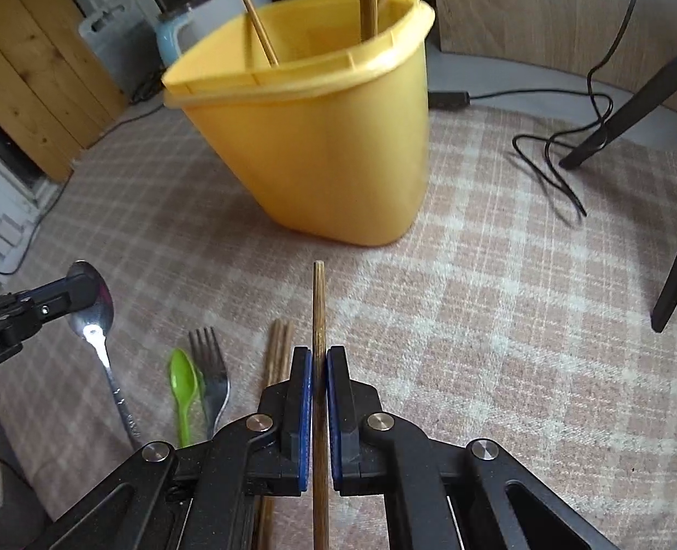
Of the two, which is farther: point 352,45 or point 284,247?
point 284,247

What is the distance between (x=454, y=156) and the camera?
0.827 ft

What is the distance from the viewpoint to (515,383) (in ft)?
0.539

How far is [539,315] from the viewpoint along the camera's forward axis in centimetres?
17.8

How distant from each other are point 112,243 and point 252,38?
0.267m

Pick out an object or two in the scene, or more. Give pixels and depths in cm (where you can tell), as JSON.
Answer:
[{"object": "single brown wooden chopstick", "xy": [319, 300]}, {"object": "shiny metal spoon", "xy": [91, 314], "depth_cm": 16.9}, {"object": "yellow plastic bucket", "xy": [325, 147], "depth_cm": 14.6}]

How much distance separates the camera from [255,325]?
0.731 feet

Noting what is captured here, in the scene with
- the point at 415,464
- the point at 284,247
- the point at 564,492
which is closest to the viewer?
the point at 415,464

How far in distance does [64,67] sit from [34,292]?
0.590 m

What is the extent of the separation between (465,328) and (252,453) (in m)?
0.152

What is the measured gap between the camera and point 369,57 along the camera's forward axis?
0.105 m

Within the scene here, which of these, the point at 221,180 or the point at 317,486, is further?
the point at 221,180

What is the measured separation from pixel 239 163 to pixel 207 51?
0.085 metres

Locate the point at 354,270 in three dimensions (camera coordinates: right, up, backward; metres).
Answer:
(0.011, 0.003, -0.225)

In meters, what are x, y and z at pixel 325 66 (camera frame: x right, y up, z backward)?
(-0.004, 0.076, -0.105)

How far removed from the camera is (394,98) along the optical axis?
12.8 cm

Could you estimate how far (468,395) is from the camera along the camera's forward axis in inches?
6.65

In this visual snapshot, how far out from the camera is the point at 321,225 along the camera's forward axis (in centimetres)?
22.4
